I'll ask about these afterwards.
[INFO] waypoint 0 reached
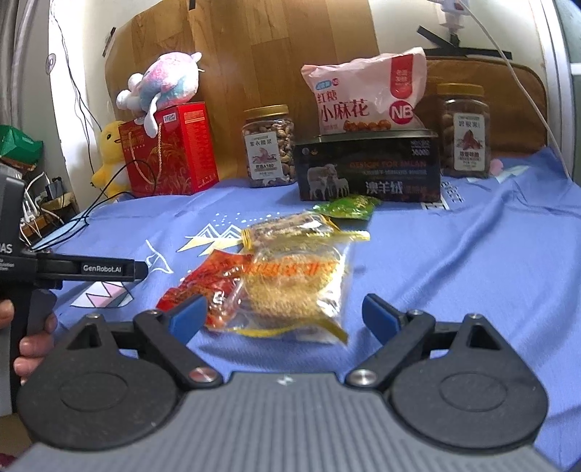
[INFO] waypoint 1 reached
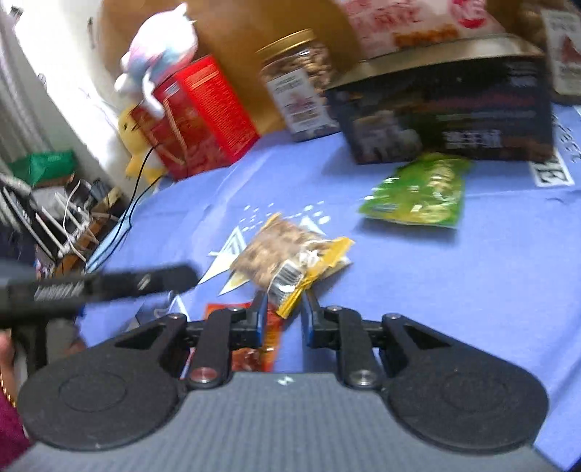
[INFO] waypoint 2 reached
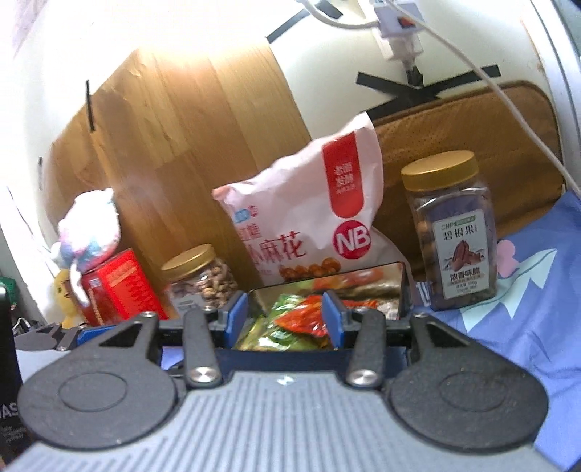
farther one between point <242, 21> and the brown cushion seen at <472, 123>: point <242, 21>
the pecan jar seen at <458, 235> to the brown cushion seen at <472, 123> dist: 159 millimetres
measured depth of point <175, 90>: 358 millimetres
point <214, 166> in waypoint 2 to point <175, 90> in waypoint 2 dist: 142 millimetres
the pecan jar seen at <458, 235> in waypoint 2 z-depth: 234 millimetres
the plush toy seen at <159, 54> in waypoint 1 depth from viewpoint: 332 millimetres
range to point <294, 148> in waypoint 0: 368 millimetres
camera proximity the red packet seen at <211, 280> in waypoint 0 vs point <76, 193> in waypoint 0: the red packet seen at <211, 280> in waypoint 0
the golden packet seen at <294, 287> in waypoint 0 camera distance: 169 millimetres
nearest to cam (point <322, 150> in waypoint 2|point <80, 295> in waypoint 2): point <322, 150> in waypoint 2
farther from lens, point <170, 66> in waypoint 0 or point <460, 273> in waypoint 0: point <170, 66> in waypoint 0
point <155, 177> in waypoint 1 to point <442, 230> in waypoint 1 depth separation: 452 millimetres
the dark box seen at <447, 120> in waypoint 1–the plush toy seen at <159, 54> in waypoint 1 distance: 414 millimetres
